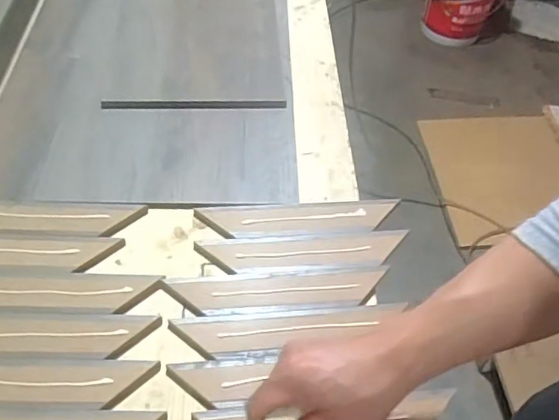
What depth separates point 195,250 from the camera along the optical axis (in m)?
0.56

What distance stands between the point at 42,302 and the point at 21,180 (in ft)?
0.55

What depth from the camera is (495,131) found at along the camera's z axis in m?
2.04

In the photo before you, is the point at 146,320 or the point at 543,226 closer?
the point at 543,226

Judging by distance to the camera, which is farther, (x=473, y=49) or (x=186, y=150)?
(x=473, y=49)

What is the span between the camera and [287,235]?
0.57 meters

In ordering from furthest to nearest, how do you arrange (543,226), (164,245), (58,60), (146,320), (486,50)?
(486,50) > (58,60) > (164,245) > (146,320) > (543,226)

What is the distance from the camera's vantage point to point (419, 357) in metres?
0.36

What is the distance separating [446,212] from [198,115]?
1255 millimetres

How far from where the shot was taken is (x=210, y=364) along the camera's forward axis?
0.47 meters

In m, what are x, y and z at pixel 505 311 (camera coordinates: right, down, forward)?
(0.151, 0.068, 0.352)

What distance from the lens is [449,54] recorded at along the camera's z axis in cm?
252.0

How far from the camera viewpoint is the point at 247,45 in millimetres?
798

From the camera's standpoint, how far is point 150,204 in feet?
1.97

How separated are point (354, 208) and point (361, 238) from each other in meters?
0.04

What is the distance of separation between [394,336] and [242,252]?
0.22 meters

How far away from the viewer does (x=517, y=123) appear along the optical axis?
2070 mm

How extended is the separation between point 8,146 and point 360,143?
1.47 metres

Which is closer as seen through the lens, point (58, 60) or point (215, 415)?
point (215, 415)

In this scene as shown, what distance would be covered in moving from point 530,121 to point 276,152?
69.16 inches

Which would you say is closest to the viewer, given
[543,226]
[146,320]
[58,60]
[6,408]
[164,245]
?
[543,226]

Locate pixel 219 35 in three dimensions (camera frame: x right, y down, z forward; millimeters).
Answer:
(-86, -248, 796)

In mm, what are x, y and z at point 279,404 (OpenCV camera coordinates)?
(0, 136, 367)
